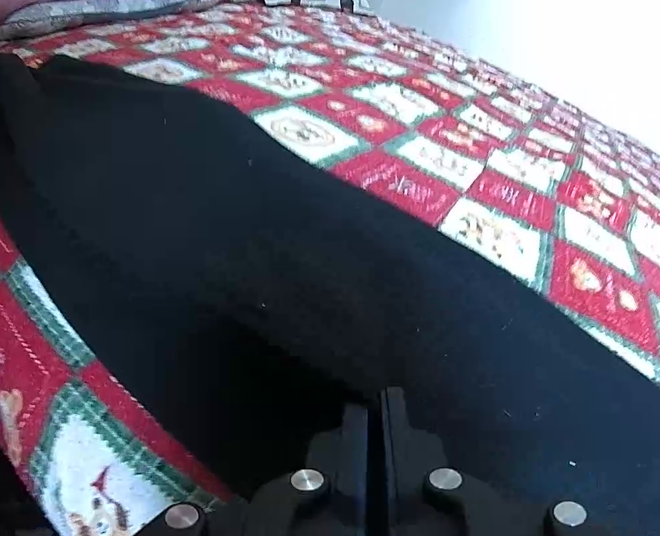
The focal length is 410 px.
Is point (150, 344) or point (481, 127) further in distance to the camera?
point (481, 127)

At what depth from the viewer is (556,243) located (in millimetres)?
290

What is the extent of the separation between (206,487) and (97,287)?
109 mm

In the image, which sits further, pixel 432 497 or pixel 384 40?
pixel 384 40

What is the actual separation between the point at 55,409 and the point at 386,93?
0.487 meters

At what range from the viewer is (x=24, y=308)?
16.8cm

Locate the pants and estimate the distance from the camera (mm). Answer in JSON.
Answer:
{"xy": [297, 248], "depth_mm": 203}

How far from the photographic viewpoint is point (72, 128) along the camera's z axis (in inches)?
9.70

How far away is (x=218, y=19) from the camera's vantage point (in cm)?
69.0

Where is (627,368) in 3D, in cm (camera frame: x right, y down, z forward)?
(16.9, 5.5, 18.1)

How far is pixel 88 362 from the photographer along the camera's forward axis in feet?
0.509

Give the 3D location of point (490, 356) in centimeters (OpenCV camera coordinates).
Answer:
(7.0, 3.8, 16.5)

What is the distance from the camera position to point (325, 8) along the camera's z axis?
3.753ft

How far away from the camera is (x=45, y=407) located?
139mm

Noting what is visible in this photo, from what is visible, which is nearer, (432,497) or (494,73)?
(432,497)

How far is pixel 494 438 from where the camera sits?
0.138 m

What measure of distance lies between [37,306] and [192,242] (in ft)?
0.305

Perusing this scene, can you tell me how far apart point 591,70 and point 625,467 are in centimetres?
239.7
